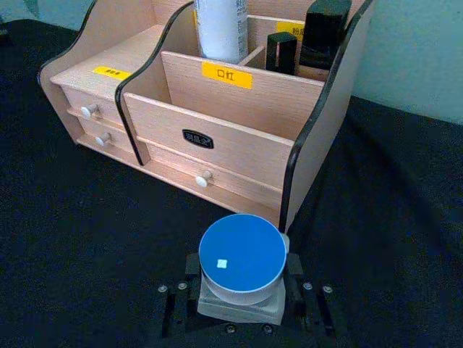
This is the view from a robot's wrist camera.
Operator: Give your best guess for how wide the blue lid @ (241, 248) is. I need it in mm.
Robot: 45 mm.
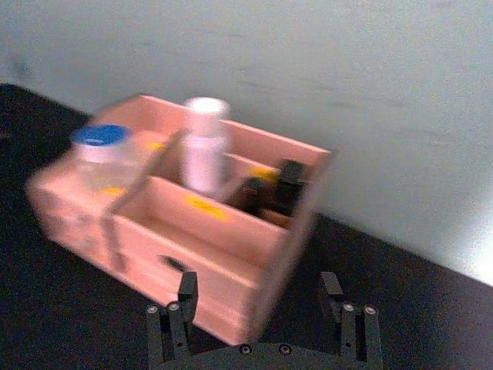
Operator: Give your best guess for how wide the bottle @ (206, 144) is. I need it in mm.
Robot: 45 mm.
